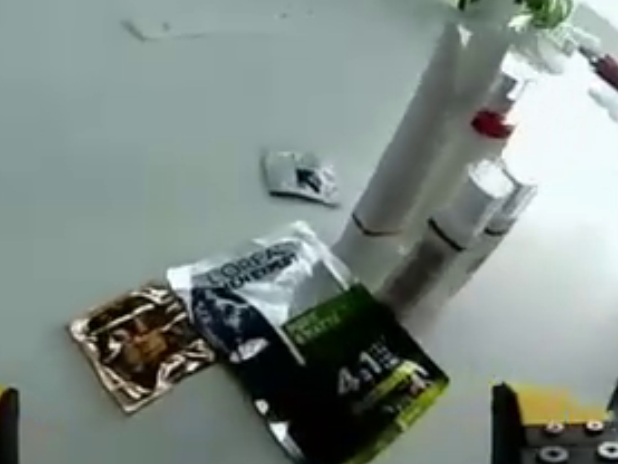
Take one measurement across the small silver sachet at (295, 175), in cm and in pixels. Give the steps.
Real size: about 6.4 cm
Edge pixels: (262, 169), (336, 183)
Apparent size = sqrt((336 - 262)^2 + (183 - 169)^2) = 75 px
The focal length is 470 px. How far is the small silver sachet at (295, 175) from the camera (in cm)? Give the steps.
Depth = focal length * real size / apparent size = 470 * 6.4 / 75 = 40.1 cm
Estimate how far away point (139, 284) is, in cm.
27.2
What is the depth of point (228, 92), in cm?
45.4
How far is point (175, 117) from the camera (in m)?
0.403
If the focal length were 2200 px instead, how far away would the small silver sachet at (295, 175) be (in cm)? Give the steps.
Depth = focal length * real size / apparent size = 2200 * 6.4 / 75 = 187.7 cm
